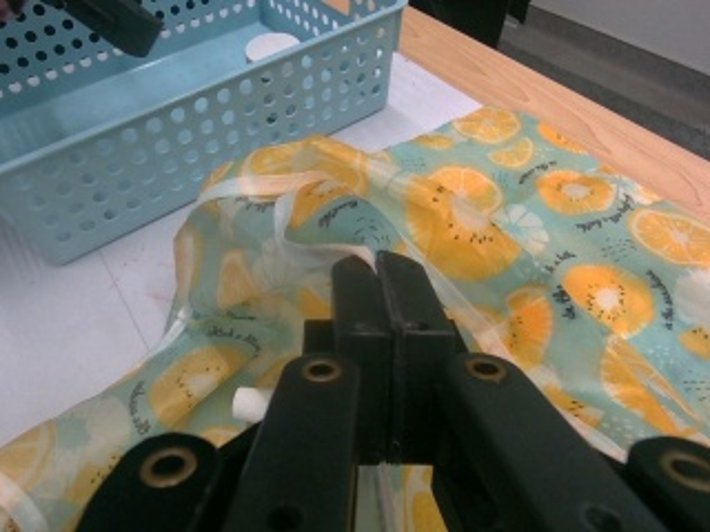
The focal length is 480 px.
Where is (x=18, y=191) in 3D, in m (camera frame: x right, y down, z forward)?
(-0.171, -0.038, 0.234)

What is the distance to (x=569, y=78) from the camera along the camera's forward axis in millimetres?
1476

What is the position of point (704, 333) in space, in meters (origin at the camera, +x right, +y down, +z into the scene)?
(0.171, 0.033, 0.244)

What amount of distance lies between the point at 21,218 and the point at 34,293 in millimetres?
55

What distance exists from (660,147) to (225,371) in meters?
0.360

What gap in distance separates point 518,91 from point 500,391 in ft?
1.346

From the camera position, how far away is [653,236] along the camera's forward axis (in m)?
0.272

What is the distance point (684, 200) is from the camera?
34.2 centimetres

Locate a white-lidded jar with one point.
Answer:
(276, 45)

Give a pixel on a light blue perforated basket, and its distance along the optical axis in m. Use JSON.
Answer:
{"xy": [196, 123], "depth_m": 0.274}

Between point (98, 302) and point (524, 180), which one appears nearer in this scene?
point (98, 302)

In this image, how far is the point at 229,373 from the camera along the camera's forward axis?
0.706 feet

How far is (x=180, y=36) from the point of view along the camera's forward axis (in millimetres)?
425

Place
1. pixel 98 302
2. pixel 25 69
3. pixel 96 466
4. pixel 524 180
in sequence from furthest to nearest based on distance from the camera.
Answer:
pixel 25 69, pixel 524 180, pixel 98 302, pixel 96 466

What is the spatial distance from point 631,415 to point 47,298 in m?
0.308

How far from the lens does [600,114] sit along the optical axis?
0.404m

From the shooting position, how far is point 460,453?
0.234ft

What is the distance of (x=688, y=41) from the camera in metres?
1.350

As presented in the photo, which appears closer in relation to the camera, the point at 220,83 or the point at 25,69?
the point at 220,83
